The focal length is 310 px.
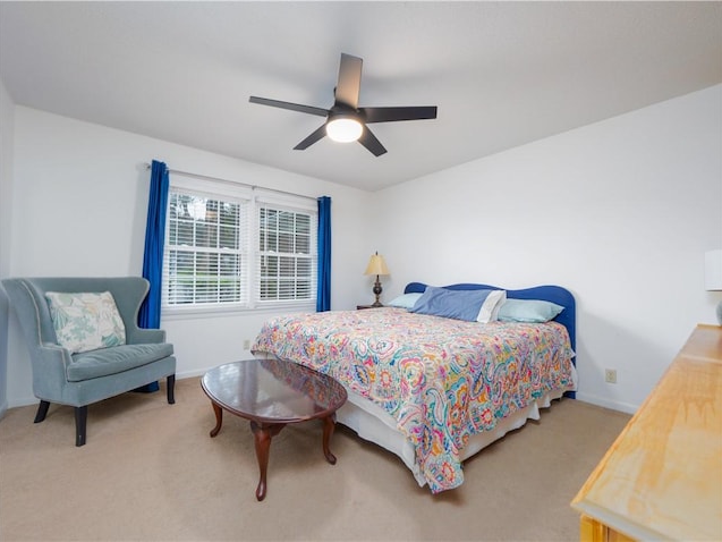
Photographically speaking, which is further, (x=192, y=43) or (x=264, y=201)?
(x=264, y=201)

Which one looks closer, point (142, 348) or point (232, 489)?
point (232, 489)

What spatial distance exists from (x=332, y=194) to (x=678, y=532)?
4448 mm

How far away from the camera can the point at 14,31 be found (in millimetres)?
1780

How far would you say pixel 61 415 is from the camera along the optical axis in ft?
7.73

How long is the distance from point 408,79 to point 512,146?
168 centimetres

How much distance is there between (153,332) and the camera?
2.77 meters

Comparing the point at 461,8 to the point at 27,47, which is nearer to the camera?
the point at 461,8

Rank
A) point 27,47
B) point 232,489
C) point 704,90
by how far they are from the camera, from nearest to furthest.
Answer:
point 232,489 < point 27,47 < point 704,90

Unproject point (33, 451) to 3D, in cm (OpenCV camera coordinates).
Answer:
(-198, 109, 187)

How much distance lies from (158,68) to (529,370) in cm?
329

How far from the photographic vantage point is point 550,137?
3030mm

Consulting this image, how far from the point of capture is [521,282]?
322cm

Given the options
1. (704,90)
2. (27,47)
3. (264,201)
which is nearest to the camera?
(27,47)

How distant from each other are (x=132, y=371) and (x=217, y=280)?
144cm

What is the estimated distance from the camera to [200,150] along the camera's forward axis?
3.42m

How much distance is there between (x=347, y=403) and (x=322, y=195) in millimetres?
3045

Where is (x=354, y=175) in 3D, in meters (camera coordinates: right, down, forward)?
(-0.09, -1.29, 4.17)

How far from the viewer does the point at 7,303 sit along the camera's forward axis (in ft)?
8.07

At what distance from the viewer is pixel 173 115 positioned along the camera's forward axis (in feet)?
8.78

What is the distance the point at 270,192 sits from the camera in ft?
12.8

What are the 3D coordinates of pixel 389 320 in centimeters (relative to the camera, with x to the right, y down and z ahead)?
(26, 45, 281)

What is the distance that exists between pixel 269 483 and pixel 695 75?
12.2ft
